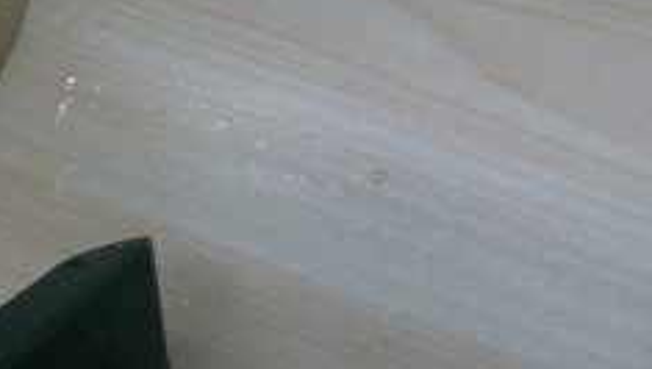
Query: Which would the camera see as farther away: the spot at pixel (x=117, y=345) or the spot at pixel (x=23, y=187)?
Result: the spot at pixel (x=23, y=187)
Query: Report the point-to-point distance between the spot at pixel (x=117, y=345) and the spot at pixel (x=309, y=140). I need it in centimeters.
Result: 5.7 cm
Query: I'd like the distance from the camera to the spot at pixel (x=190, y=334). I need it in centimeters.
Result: 10.1 cm
